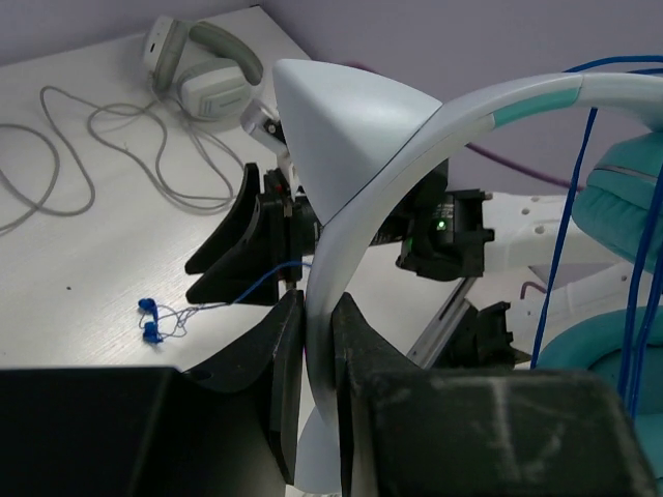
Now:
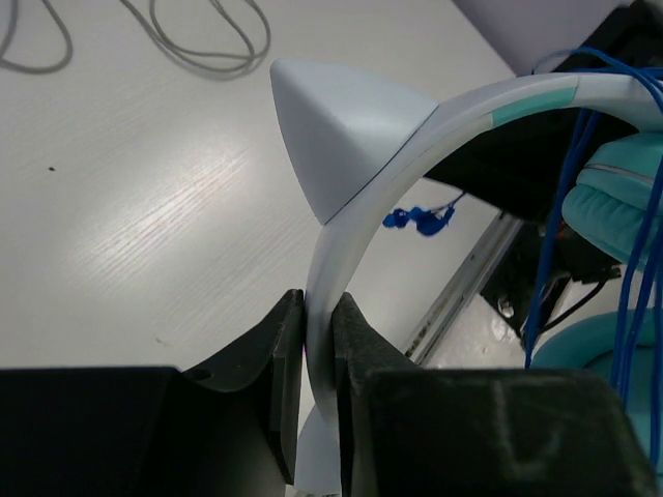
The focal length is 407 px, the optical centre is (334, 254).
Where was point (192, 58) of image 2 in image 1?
[185, 200]
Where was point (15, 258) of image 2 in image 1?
[30, 360]
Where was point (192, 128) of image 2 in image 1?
[180, 254]
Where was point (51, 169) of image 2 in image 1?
[68, 288]
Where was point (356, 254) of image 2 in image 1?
moved
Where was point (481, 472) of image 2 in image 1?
on the gripper
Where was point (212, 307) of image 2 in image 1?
hidden
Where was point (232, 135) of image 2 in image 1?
hidden
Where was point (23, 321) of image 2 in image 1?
hidden
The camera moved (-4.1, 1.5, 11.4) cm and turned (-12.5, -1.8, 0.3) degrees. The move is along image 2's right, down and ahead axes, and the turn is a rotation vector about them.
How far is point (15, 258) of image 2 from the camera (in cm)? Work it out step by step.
Same point in image 1: (30, 360)
Lens distortion: small
Corrected for the turn = (30, 360) rotated by (12.5, 1.8, -0.3) degrees = (59, 269)
Parallax in x = 59 − 15 = 44 px
Pixels from centre = 59 − 334 = -275 px
Depth = (focal length × move right − pixels from centre × move ahead) / parallax = (407 × (-4.1) − (-275) × 11.4) / 44 = (-1668.7 − (-3135)) / 44 = 1466.3 / 44 = 33.3 cm
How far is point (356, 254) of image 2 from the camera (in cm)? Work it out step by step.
Same point in image 1: it moved, so can't triangulate
Depth ≈ 11.6 cm
